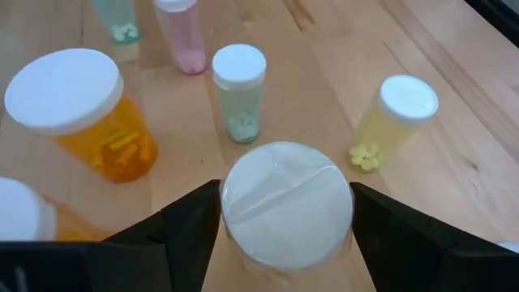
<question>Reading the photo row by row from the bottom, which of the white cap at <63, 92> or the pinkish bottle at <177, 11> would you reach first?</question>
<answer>the white cap</answer>
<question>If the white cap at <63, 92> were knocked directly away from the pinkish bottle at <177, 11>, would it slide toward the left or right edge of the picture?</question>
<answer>left</answer>
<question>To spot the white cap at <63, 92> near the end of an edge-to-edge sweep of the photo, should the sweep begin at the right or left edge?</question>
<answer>right</answer>
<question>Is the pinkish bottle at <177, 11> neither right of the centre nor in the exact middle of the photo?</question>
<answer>yes</answer>
